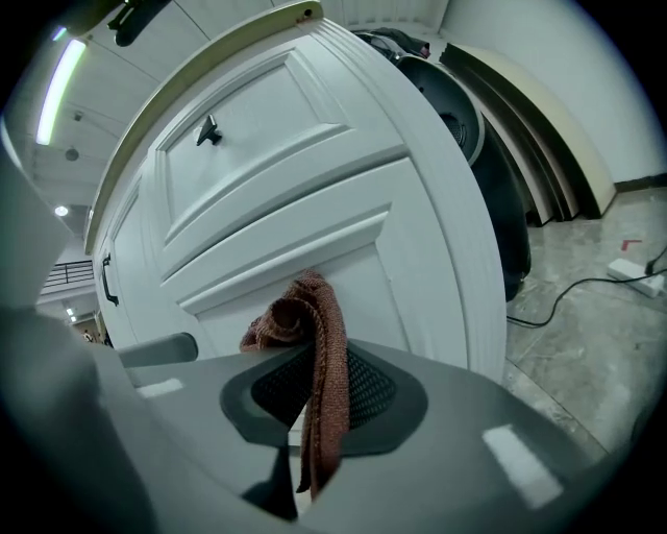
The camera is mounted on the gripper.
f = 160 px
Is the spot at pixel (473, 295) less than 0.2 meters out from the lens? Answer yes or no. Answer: yes
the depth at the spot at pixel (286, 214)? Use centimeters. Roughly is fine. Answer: Around 11 centimeters.
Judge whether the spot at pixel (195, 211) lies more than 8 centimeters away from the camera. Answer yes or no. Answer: yes
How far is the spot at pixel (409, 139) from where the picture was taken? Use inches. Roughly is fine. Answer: About 4 inches.
